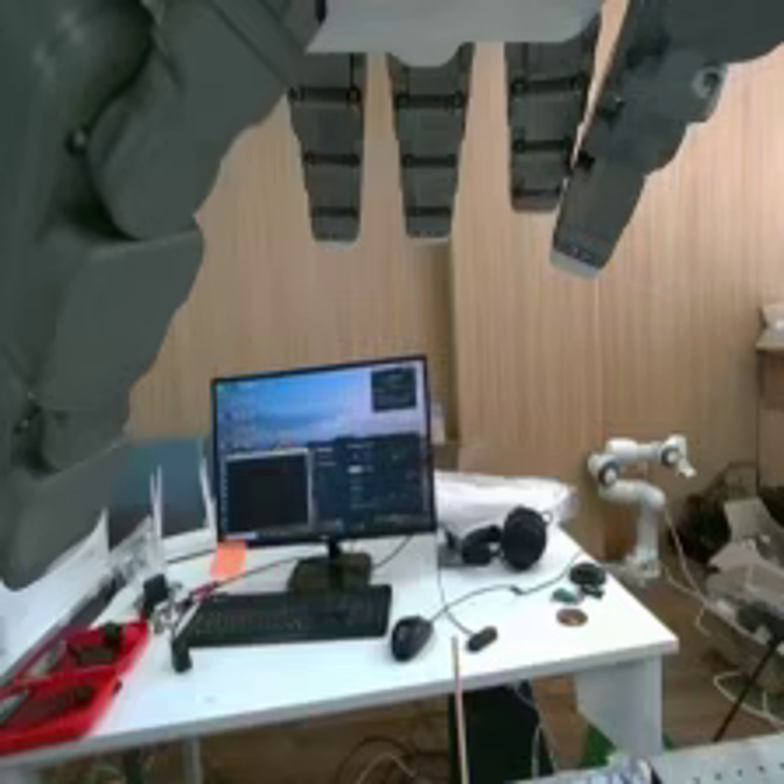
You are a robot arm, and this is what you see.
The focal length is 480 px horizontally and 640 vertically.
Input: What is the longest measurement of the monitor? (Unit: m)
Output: I'd guess 0.539 m.
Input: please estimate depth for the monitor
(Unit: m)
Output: 1.190 m from the camera.
